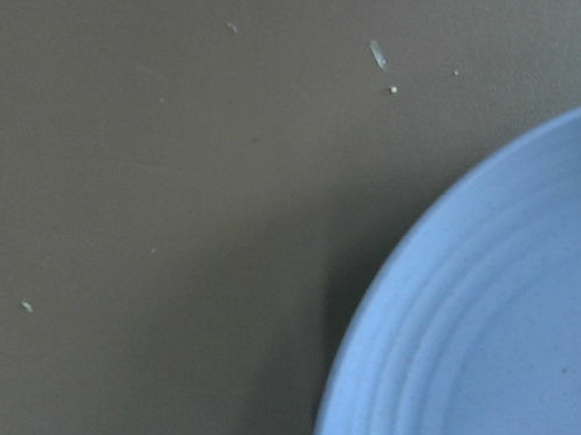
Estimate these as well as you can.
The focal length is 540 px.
[INFO] depth at the point at (237, 421): 164 millimeters
[INFO] lens-to-point at (355, 287) distance: 165 millimeters
[INFO] sensor-to-point at (40, 346) distance: 157 millimeters
[INFO] the point at (380, 329) depth from viewpoint: 157 millimeters
[INFO] depth at the point at (178, 213): 158 millimeters
